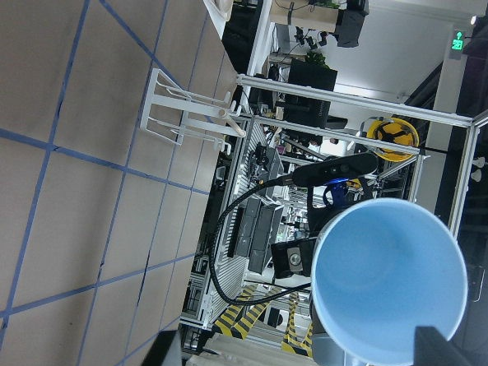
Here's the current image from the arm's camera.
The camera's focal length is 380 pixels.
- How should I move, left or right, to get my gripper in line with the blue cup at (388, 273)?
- Right
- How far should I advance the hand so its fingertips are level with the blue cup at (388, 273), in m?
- 0.080 metres
